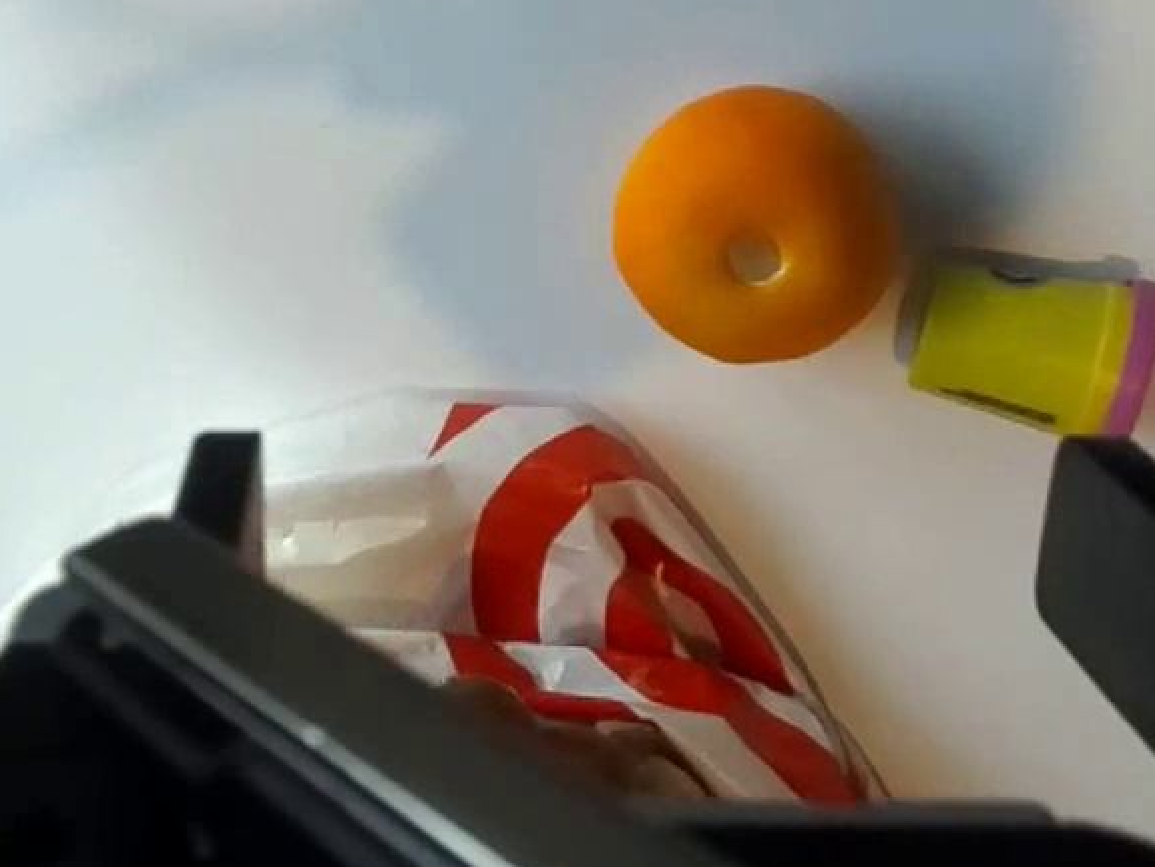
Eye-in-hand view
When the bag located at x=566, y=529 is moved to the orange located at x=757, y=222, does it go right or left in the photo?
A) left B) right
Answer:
B
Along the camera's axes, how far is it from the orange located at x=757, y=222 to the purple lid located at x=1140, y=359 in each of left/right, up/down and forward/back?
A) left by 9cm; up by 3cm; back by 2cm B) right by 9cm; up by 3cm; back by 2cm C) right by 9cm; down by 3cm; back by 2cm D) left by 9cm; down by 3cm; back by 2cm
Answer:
C
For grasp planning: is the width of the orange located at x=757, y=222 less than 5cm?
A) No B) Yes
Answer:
A
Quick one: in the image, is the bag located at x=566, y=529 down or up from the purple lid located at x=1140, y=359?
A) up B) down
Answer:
B
